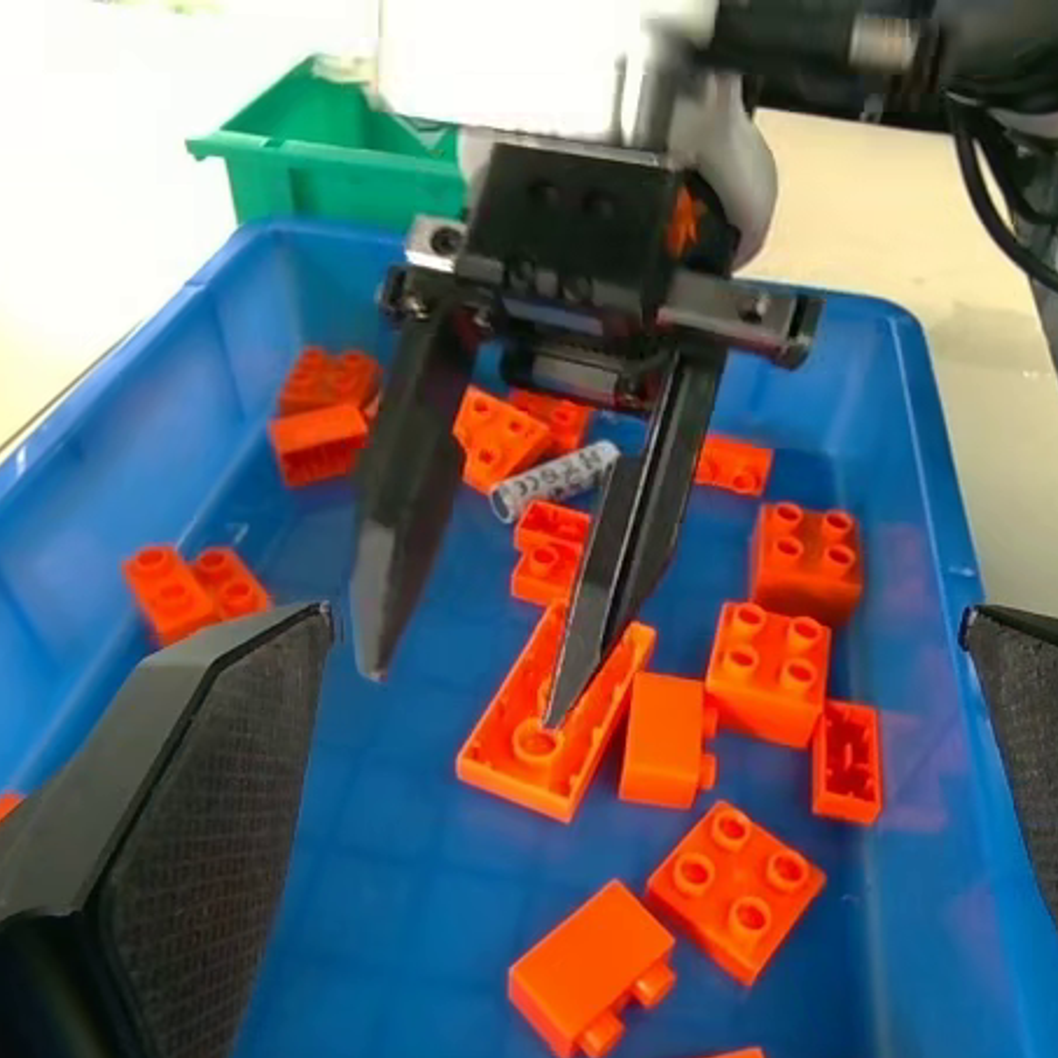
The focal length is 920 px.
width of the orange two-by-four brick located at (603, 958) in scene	0.8 inches
